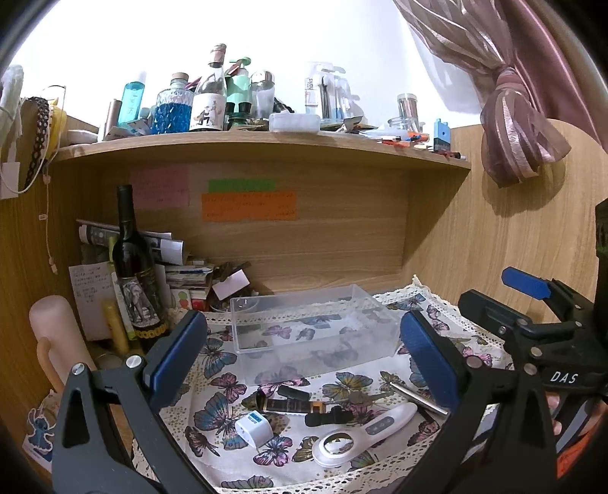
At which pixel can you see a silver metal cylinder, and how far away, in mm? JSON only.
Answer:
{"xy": [418, 397], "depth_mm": 242}

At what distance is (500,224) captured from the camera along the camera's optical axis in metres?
0.321

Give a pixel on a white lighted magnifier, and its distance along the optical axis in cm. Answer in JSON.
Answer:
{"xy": [365, 433], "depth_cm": 18.8}

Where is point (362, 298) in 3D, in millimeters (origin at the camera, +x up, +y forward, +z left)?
(-105, 446, -117)

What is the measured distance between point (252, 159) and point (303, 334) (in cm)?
35.6

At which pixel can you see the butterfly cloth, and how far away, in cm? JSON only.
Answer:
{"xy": [217, 403], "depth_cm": 24.4}

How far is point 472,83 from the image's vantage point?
1.110 feet

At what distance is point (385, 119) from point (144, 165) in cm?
60.9

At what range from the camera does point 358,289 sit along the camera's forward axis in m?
0.462

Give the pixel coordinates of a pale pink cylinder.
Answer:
(57, 342)

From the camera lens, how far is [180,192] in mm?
440

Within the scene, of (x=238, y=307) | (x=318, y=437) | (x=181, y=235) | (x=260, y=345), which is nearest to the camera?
(x=318, y=437)

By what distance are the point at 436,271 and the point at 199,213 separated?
1.849 feet

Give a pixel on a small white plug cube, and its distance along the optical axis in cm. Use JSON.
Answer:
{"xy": [254, 423], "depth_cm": 19.3}

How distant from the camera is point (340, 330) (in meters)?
0.442

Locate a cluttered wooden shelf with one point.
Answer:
(262, 146)

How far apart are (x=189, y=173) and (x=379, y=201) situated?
46.0cm

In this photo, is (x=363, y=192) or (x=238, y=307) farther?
(x=363, y=192)

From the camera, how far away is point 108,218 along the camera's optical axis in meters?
0.393

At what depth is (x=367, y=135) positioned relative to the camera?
31.3 centimetres

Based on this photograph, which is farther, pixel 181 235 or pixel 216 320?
pixel 181 235

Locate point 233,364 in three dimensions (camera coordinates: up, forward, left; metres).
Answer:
(-0.188, 0.322, 0.110)

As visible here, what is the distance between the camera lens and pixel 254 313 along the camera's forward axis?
0.441 metres
